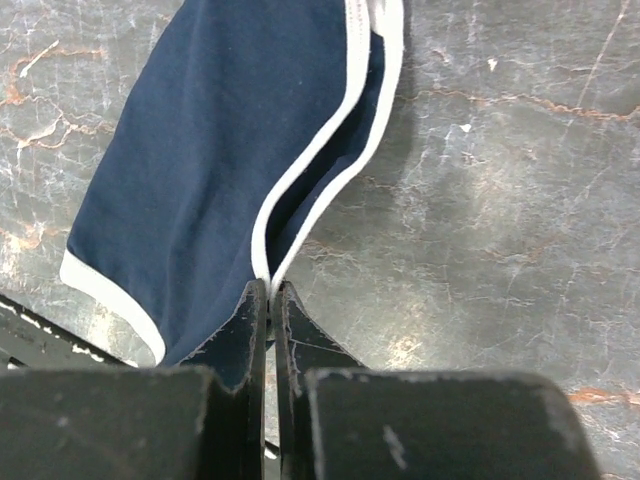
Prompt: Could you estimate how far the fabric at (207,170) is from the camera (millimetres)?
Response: Approximately 198mm.

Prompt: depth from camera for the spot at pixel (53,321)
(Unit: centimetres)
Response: Approximately 26.6cm.

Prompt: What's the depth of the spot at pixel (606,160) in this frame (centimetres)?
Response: Approximately 16.7cm.

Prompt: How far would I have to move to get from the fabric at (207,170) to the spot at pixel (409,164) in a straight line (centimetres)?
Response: Approximately 9.1cm.

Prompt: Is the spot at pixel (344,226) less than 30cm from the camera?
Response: Yes.

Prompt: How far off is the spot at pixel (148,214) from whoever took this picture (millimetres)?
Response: Approximately 220mm.

